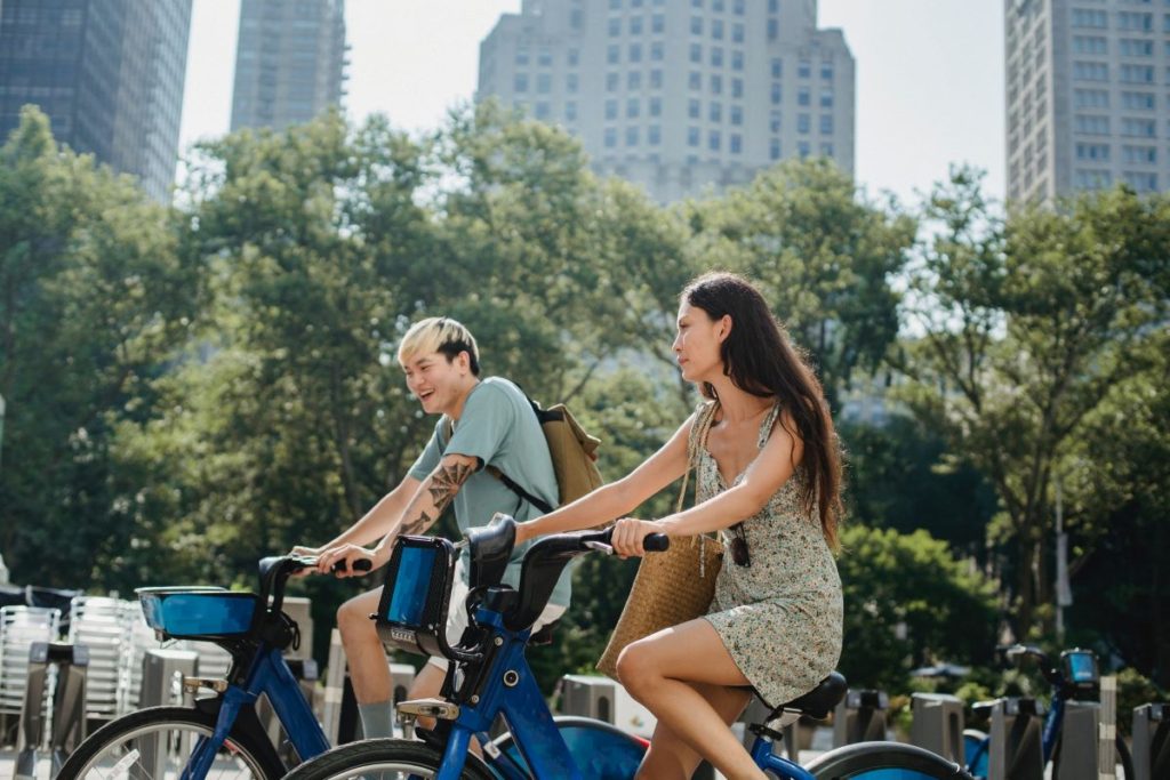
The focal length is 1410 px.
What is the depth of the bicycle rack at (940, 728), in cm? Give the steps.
Edges: (947, 694), (947, 759)
Real size ≈ 32.8 cm
Size in pixels = 759 − 694 = 65 px
Depth = focal length × real size / size in pixels = 1410 × 32.8 / 65 = 711.5 cm
